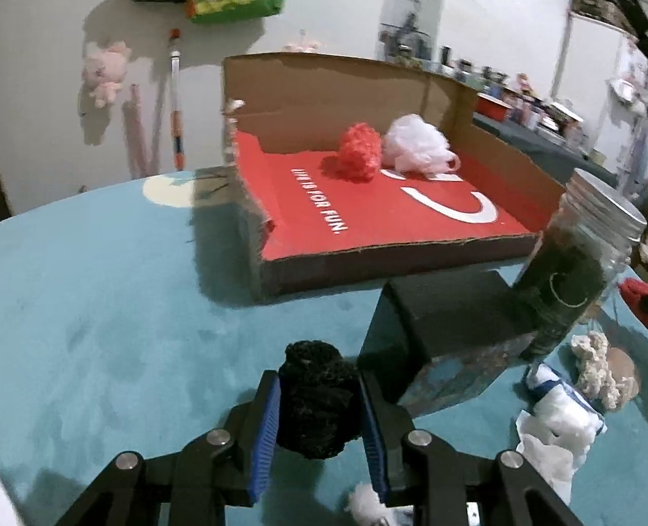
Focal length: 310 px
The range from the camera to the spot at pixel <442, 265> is 23.4 cm.
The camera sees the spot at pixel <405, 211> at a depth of 29.8 cm.
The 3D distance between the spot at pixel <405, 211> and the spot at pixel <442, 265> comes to 8.4 cm.
